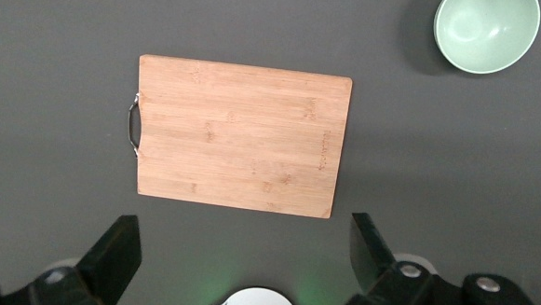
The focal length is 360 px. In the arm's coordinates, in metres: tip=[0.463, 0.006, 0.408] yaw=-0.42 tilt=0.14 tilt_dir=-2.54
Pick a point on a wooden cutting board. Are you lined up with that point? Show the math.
Wooden cutting board: at (236, 136)
Going straight down, the gripper lands at: (281, 88)
Error right in the picture ~ -0.073 m
Error up in the picture ~ -0.079 m
Picture right, in the arm's axes = (cos(yaw), sin(yaw)) = (cos(-0.42), sin(-0.42)) = (0.913, -0.408)
Picture up, in the arm's axes = (-sin(yaw), cos(yaw)) = (0.408, 0.913)
Move = error right * picture right + error up * picture up = -0.073 * (0.913, -0.408) + (-0.079) * (0.408, 0.913) = (-0.099, -0.042) m
Target = tip + move = (0.463, 0.006) + (-0.099, -0.042) = (0.364, -0.036) m
Distance to move = sqrt((-0.099)**2 + (-0.042)**2) = 0.108 m
Lined up (within 0.02 m)? 0.108 >= 0.02, so no
